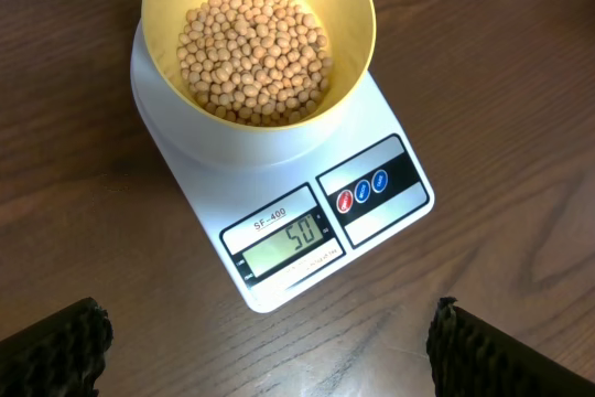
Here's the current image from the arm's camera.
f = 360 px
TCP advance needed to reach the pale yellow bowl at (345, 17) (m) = 0.16
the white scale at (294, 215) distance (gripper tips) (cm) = 14
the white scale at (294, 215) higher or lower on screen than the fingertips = higher
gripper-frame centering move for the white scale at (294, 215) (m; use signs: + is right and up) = (0.01, -0.04)
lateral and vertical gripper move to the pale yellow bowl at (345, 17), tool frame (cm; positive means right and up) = (4, 8)
